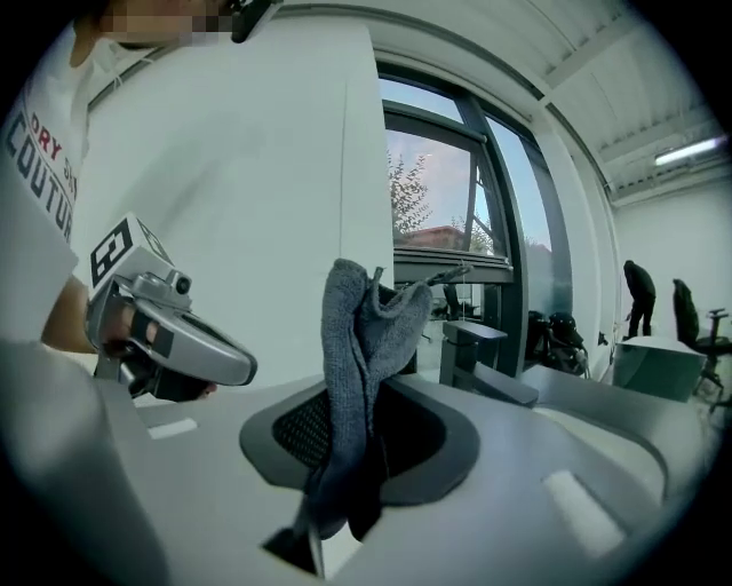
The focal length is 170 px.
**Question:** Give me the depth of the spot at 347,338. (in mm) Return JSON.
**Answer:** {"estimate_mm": 88}

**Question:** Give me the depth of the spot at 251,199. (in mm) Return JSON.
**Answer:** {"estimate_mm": 269}

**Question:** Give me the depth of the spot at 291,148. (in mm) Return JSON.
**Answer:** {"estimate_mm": 285}

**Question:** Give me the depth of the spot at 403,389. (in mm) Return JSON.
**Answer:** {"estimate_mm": 77}

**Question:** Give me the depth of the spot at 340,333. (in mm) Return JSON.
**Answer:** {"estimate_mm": 87}

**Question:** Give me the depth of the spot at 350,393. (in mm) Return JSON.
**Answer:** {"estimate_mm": 78}

